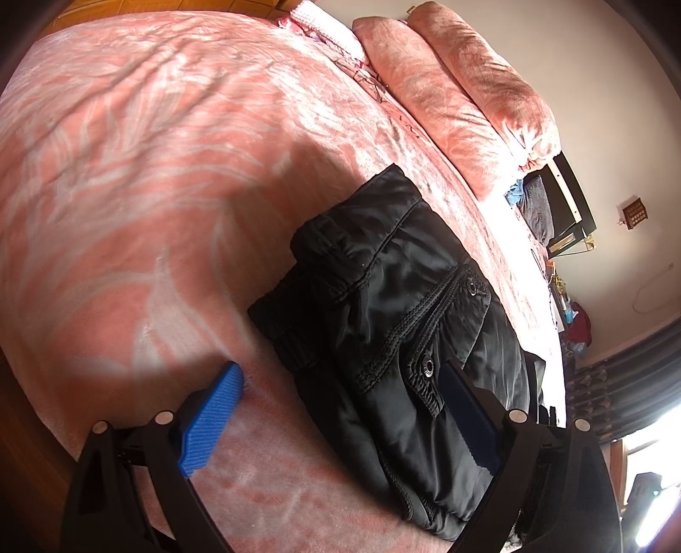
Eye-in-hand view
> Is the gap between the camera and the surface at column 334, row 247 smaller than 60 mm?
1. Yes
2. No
2. No
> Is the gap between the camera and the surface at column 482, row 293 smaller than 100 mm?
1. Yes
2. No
2. No
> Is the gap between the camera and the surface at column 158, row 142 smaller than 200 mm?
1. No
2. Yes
2. Yes
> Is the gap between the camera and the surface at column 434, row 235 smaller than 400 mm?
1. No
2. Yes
2. Yes
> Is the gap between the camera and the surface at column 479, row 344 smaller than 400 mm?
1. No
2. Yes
2. Yes
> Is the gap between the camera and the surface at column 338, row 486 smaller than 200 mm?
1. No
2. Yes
2. Yes
